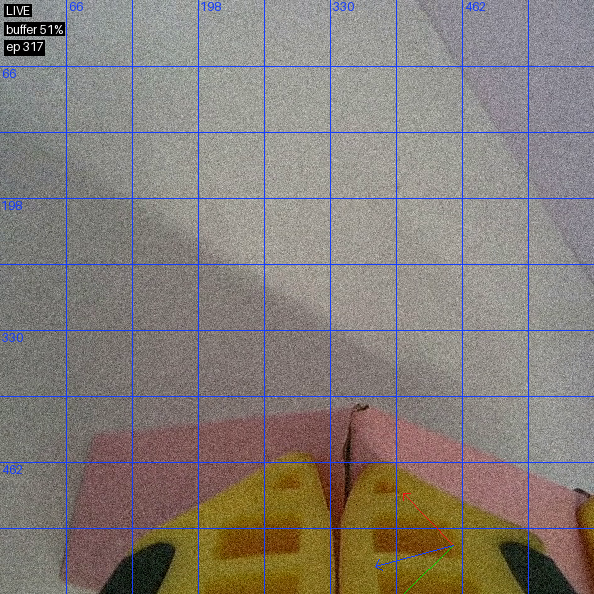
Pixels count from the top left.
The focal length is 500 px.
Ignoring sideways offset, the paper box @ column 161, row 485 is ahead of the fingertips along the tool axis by 1.8 cm.
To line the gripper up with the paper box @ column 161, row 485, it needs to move 4.4 cm to the left.
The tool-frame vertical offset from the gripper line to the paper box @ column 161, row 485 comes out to 2.0 cm down.
